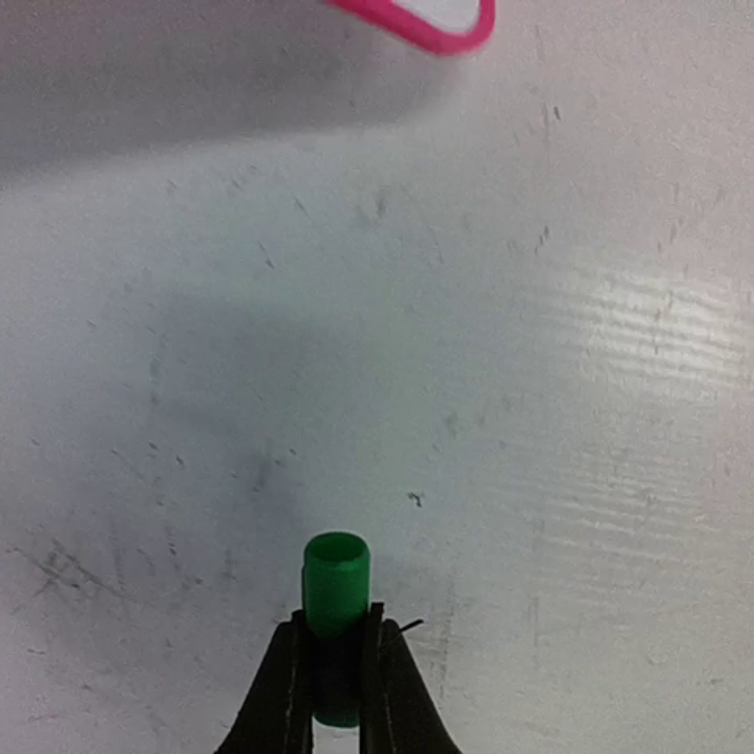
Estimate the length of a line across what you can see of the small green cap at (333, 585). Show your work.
Physical size ≈ 1.1 cm
Opposite edges: (303, 585), (368, 585)
Size in pixels = 368 - 303 = 65 px
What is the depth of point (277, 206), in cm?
16.6
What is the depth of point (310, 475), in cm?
16.6
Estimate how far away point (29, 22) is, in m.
0.20
